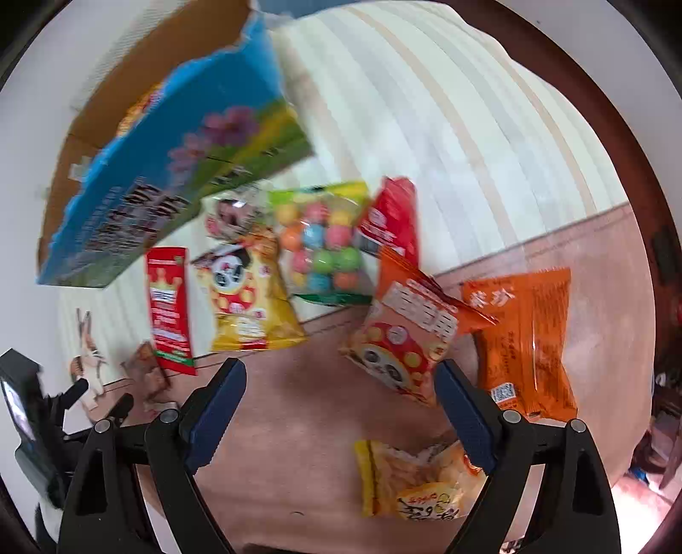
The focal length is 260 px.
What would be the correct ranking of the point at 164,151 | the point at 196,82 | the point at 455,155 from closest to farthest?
the point at 196,82, the point at 164,151, the point at 455,155

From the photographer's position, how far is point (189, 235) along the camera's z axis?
22.0 centimetres

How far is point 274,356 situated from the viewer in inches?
8.22

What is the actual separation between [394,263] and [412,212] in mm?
37

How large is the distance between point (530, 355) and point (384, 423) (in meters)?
0.122

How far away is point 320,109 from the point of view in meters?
0.193

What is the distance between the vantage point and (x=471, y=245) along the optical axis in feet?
0.546

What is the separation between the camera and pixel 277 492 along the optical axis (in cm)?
20.1

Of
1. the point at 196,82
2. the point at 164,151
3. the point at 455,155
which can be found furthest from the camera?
the point at 455,155

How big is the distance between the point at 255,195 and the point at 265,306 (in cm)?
8.8

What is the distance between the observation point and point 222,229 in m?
0.193

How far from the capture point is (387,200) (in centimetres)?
15.7

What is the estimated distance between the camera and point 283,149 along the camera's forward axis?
17.0cm

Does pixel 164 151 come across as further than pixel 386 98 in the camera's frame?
No

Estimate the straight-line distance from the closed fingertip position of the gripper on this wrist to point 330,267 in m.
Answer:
0.073

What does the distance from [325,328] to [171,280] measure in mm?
164

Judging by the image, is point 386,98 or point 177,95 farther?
point 386,98

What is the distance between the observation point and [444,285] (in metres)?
0.172

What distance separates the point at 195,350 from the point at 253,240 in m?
0.131

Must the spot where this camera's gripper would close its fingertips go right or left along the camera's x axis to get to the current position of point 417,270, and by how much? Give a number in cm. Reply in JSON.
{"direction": "right", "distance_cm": 4.6}

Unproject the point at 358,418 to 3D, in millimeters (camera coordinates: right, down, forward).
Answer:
(13, 108, 190)

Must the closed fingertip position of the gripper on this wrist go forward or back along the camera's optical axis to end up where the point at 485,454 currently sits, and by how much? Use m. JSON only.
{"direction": "back", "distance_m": 0.071}

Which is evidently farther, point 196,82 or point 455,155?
point 455,155

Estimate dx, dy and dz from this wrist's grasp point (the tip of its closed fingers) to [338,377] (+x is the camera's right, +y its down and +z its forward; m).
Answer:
(-0.005, 0.036, 0.066)

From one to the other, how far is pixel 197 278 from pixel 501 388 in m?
0.269

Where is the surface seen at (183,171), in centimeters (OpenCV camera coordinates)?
(-11.0, -7.8, 14.3)

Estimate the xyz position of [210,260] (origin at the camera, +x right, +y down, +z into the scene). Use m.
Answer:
(-0.111, -0.020, 0.199)
